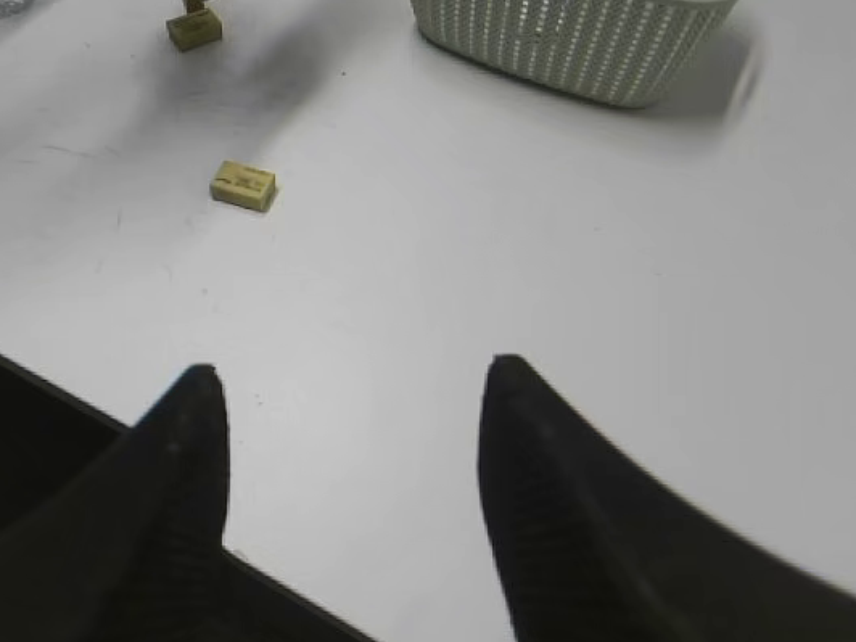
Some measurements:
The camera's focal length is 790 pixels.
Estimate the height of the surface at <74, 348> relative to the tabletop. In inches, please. 0.0 inches
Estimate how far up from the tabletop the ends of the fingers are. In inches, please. 8.8 inches
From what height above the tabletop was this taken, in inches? 13.1 inches
